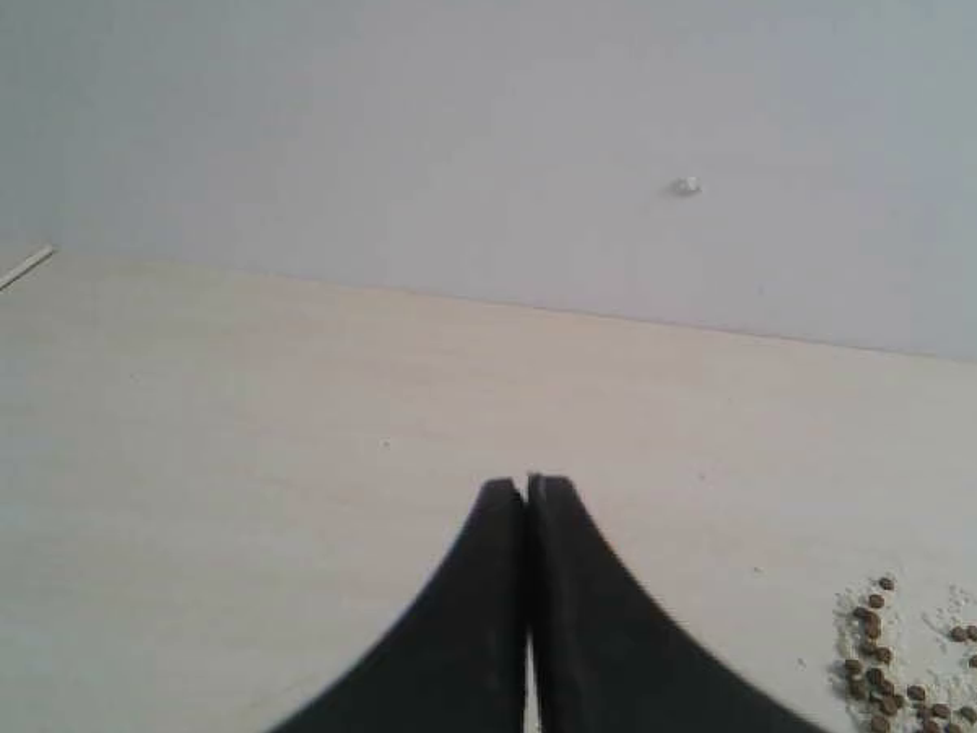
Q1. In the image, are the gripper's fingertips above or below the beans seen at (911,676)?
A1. above

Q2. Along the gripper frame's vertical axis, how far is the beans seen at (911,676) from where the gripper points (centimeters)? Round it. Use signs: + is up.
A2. -22

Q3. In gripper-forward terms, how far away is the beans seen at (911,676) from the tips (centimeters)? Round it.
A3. 20

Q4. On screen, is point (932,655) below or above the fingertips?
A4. below

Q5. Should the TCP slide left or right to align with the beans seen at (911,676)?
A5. right

